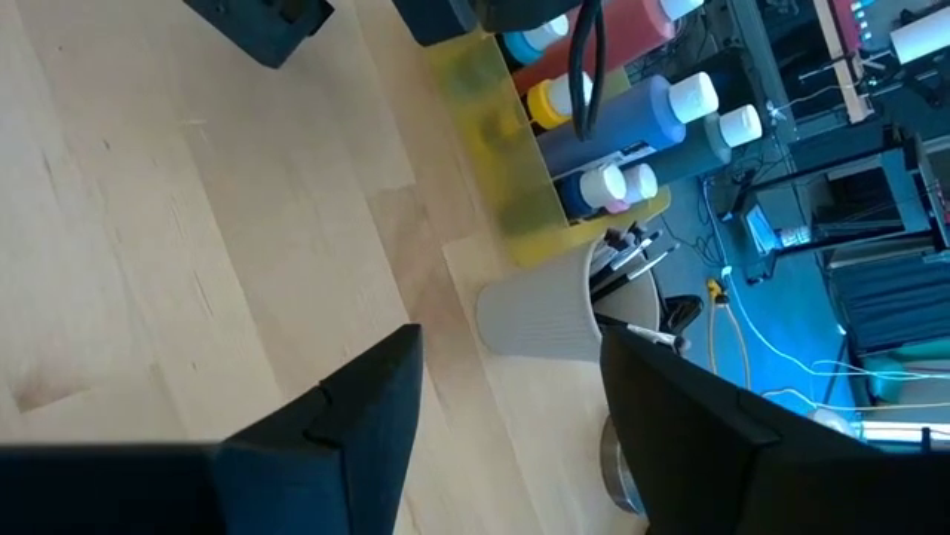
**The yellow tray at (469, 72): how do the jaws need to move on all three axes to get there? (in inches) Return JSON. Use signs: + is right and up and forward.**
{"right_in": -0.5, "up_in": 2.5, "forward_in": 11.4}

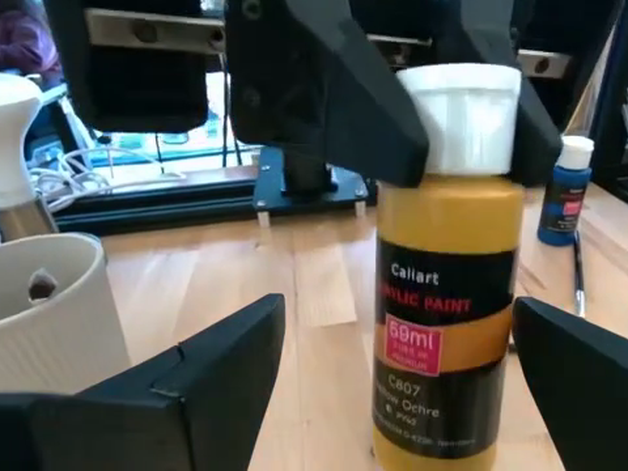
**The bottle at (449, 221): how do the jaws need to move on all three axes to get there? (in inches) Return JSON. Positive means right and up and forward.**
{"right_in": 0.4, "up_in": 1.1, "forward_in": -0.4}

